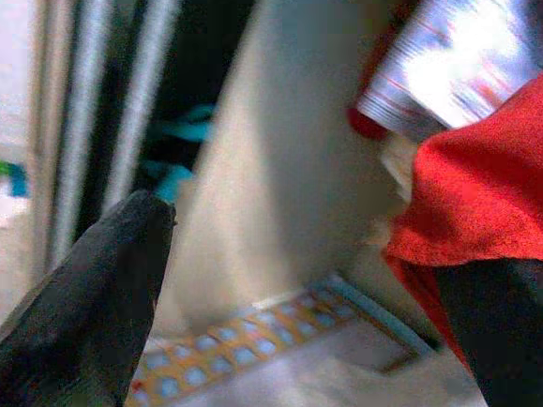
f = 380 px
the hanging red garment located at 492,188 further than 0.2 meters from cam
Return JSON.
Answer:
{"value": false}
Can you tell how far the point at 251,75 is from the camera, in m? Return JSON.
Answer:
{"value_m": 0.359}
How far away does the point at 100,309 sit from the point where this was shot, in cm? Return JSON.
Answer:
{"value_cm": 6.0}
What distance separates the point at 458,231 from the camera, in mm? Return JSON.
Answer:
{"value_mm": 75}
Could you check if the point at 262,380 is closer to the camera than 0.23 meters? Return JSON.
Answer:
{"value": false}
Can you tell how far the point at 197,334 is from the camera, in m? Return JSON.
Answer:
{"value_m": 0.549}
